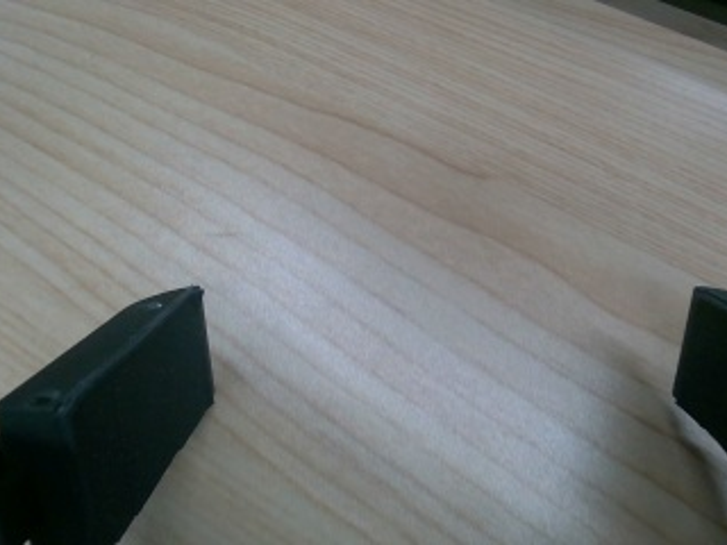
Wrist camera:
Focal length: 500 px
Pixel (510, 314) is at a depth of 4.1 in.
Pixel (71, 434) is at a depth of 2.2 in.
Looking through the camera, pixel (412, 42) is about 5.8 in away.
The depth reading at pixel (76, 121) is 5.3 in.
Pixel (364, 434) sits 3.7 in from the camera.
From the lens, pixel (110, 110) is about 5.4 in away.
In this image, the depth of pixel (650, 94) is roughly 5.4 in.
